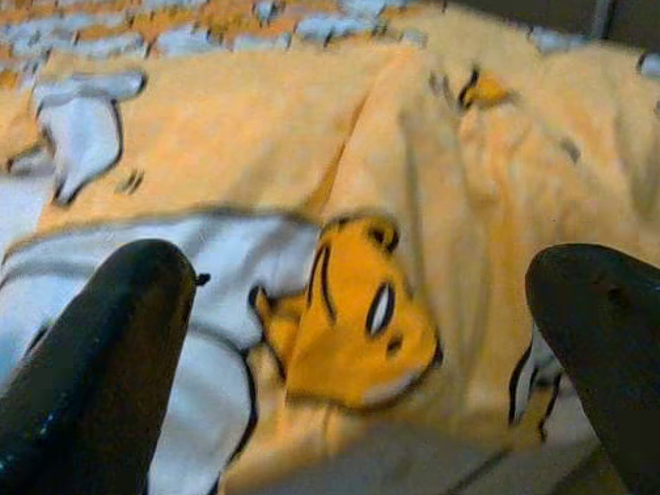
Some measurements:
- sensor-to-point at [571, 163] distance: 412 millimetres
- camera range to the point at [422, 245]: 355 millimetres
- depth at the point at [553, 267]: 97 millimetres
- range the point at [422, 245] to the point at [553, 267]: 259 millimetres
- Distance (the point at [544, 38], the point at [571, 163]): 308 millimetres
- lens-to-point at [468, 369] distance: 395 millimetres
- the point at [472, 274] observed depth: 379 millimetres
